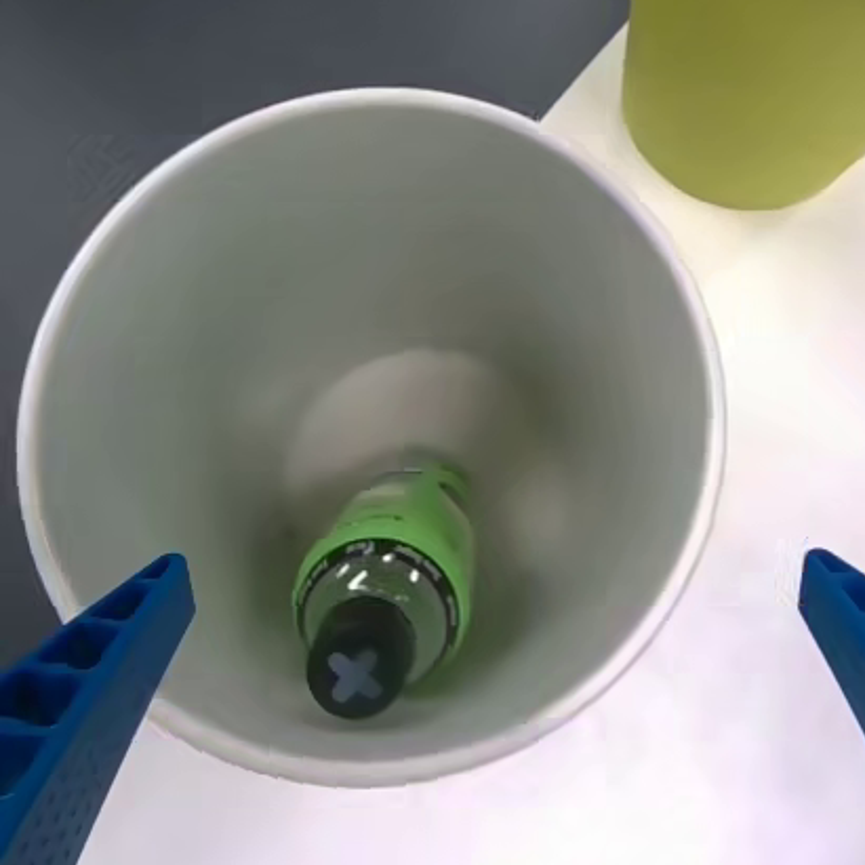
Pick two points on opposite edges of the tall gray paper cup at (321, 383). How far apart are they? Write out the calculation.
True span ≈ 20.5 cm
Edge pixels: (140, 185), (602, 689)
Span in pixels = sqrt((602 - 140)^2 + (689 - 185)^2) = 684 px
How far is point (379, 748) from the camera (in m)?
0.231
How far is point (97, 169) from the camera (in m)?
1.354
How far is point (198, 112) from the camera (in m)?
1.392
